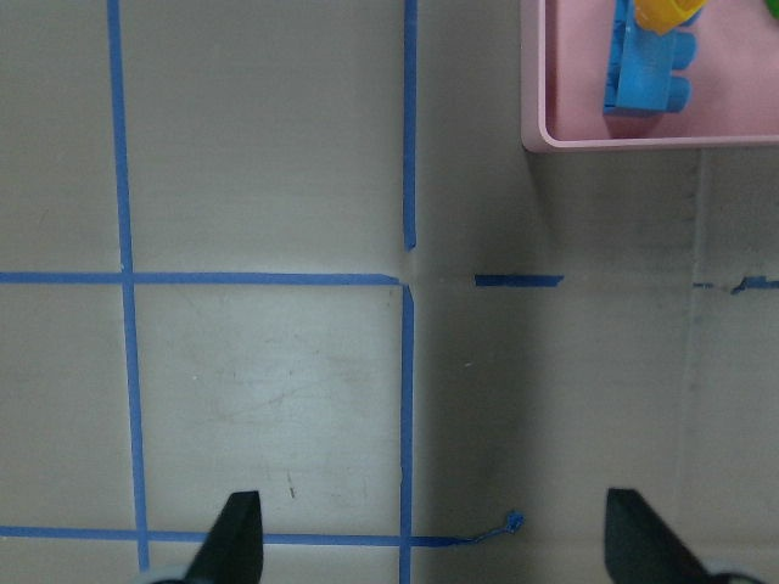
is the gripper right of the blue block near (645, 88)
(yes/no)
no
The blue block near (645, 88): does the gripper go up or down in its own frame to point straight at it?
up
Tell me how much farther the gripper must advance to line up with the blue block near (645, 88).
28.2 cm
